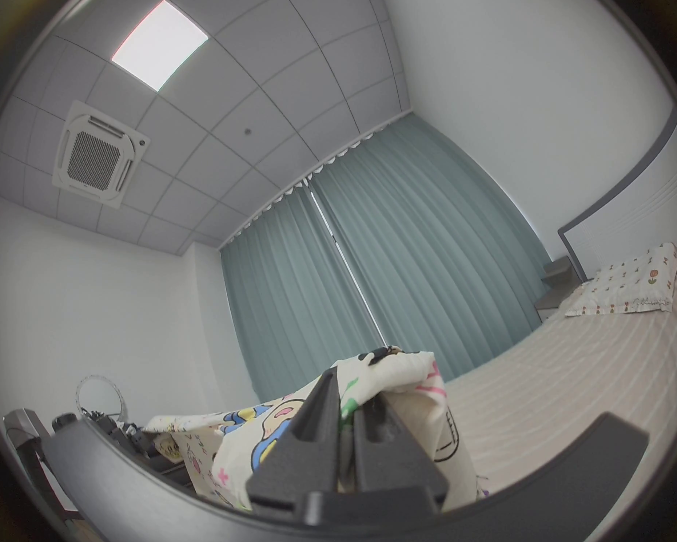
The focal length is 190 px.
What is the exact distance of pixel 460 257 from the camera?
138.2cm

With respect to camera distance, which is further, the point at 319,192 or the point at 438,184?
the point at 319,192

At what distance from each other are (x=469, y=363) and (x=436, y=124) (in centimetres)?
236.4

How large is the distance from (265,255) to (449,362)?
2215mm

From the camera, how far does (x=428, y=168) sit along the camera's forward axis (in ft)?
5.297

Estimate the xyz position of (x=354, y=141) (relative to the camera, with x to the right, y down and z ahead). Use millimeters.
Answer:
(192, -1572, 2010)

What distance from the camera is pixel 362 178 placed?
1.883m

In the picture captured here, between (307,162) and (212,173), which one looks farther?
(307,162)

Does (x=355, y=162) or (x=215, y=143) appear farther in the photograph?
(x=355, y=162)

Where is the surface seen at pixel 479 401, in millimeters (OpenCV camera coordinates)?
(651, 601, 627)

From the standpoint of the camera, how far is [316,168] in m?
2.168

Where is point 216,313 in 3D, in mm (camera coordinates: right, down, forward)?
(-1529, 537, 2087)

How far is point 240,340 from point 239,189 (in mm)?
1844

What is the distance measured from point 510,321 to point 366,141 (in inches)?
93.30

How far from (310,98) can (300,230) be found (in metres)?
1.364

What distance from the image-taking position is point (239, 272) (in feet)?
7.739

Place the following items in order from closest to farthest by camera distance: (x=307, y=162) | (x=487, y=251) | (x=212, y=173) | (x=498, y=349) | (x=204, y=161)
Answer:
1. (x=498, y=349)
2. (x=487, y=251)
3. (x=204, y=161)
4. (x=212, y=173)
5. (x=307, y=162)

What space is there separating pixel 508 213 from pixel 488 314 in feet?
2.960

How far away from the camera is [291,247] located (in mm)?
2063

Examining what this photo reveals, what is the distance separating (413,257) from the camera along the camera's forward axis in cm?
153.8

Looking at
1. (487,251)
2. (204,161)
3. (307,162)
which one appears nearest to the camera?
(487,251)

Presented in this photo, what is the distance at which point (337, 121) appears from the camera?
5.613 feet

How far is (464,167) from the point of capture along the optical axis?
1.473 metres
